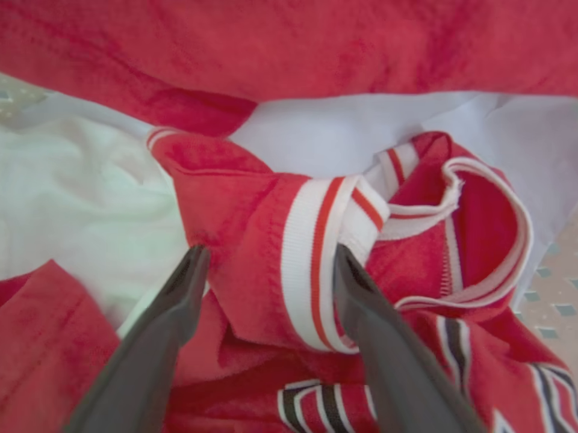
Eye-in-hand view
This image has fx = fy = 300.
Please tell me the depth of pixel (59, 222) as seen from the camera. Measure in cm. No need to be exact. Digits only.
12
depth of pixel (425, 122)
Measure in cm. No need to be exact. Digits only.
16
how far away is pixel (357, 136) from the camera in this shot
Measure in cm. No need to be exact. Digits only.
16
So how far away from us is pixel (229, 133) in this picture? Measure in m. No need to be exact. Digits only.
0.15
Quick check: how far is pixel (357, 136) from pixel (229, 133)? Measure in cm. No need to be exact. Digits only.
7
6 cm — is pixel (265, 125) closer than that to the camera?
no
